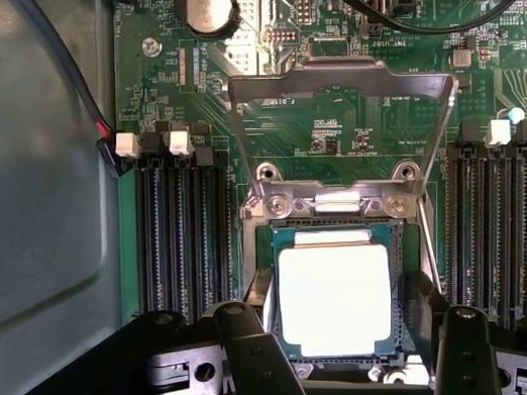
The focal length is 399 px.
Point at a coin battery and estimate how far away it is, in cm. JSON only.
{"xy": [209, 8], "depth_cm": 15.7}
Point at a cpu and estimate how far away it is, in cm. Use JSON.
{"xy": [335, 298], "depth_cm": 15.4}
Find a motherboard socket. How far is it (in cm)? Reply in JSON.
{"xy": [261, 230], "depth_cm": 16.1}
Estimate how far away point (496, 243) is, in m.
0.156
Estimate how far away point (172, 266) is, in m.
0.163
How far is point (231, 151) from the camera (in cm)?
16.3
